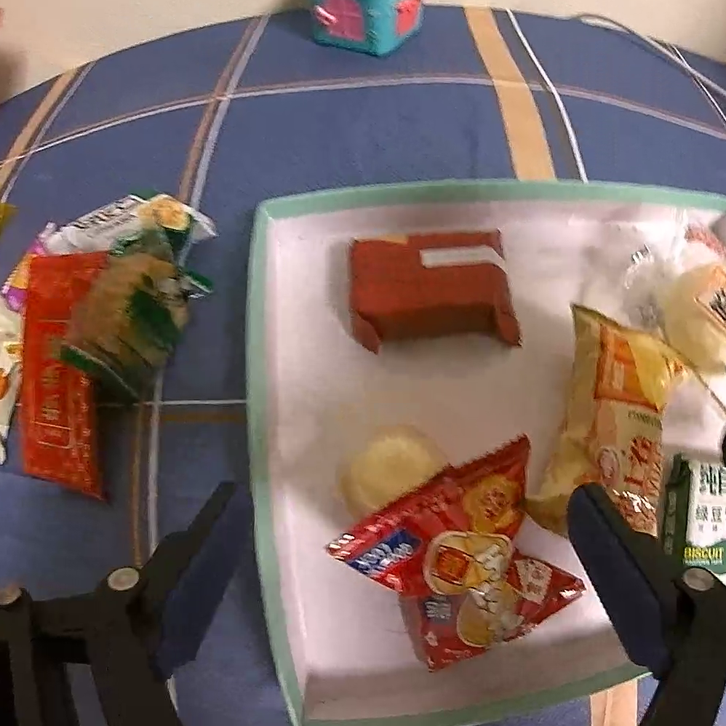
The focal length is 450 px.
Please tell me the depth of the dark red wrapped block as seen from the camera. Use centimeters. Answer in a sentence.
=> In camera coordinates, the dark red wrapped block has a depth of 18.4 cm.
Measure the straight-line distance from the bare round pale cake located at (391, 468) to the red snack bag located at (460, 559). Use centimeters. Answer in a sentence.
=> As the crow flies, the bare round pale cake to the red snack bag is 3.8 cm.
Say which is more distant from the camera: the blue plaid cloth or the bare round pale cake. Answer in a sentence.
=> Comparing how far the blue plaid cloth and the bare round pale cake are from the camera, the farther is the blue plaid cloth.
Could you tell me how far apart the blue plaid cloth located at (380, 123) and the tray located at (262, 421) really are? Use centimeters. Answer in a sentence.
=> As the crow flies, the blue plaid cloth to the tray is 19.9 cm.
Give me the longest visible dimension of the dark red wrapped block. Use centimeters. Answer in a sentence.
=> The actual length of the dark red wrapped block is close to 7.0 cm.
